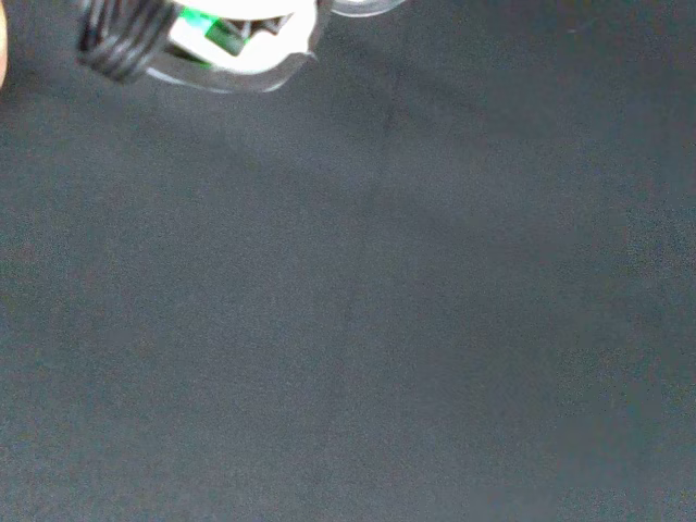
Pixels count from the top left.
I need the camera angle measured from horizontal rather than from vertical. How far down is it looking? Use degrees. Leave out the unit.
61
